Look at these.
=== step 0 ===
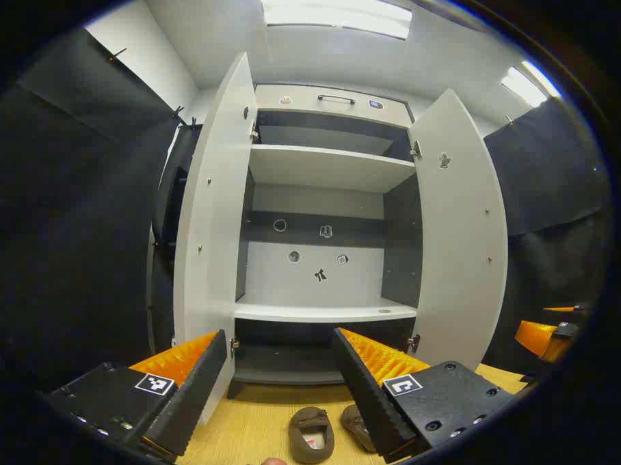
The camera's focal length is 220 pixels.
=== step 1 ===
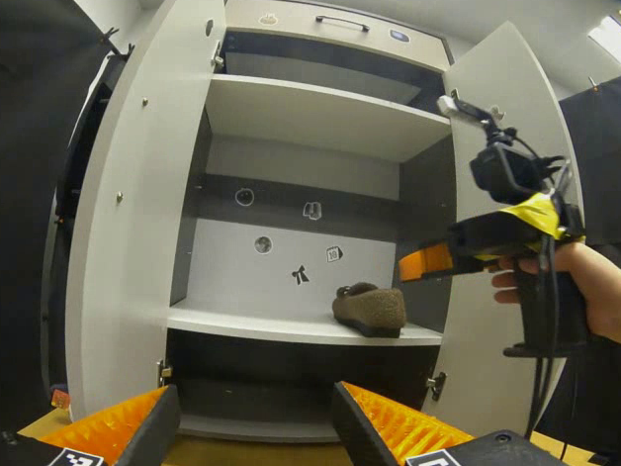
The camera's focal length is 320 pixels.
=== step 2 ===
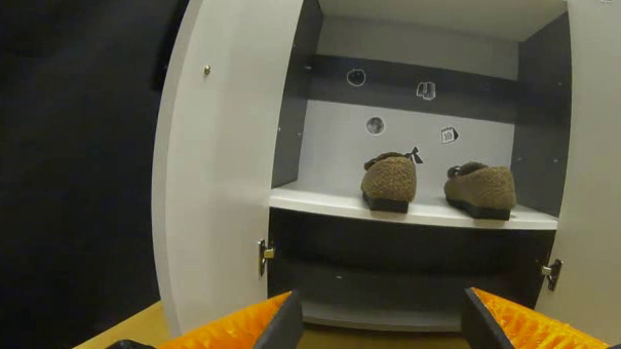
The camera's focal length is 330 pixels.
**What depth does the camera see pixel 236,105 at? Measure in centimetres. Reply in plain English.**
About 32 cm.

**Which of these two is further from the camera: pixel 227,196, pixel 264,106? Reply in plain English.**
It would be pixel 264,106.

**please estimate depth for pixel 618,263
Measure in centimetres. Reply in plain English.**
I'd say 25 cm.

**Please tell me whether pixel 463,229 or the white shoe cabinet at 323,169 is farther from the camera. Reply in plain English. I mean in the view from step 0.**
The farther one is the white shoe cabinet at 323,169.

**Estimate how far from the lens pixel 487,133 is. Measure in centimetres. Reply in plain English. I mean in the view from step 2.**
67 cm or so.

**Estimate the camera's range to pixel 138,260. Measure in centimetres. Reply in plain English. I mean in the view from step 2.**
It's about 94 cm away.

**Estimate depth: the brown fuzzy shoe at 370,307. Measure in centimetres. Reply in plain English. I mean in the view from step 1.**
Roughly 47 cm.

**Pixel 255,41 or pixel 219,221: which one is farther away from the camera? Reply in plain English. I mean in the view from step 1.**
That's pixel 219,221.

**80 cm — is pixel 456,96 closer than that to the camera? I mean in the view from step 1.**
yes

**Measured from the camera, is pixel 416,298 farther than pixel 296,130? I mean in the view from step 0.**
no

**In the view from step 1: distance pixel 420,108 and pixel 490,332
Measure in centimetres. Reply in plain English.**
roughly 59 cm

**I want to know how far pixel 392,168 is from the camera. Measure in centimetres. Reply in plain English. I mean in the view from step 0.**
Somewhere near 58 cm.

